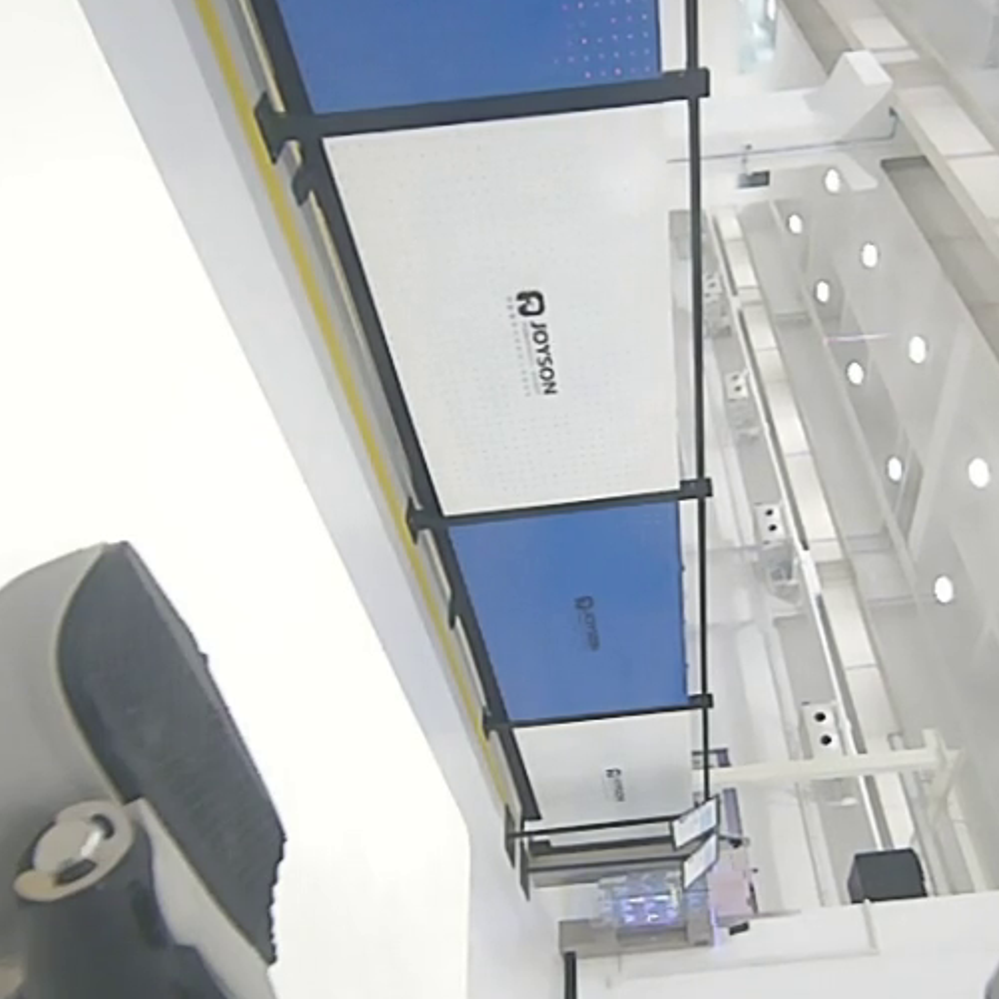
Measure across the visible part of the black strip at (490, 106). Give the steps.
Real size ≈ 107.1 cm
Edges: (281, 131), (709, 82)
Size in the image = √((709 − 281)² + (131 − 82)²) = 431 px
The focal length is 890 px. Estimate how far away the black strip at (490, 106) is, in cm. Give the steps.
Distance = focal length × real size ÷ size in the image = 890 × 107.1 ÷ 431 = 221.2 cm
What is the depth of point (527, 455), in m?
2.957
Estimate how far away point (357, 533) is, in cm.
261.3
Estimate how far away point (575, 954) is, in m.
4.332
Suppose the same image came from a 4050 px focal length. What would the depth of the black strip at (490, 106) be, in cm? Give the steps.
Distance = focal length × real size ÷ size in the image = 4050 × 107.1 ÷ 431 = 1006.4 cm
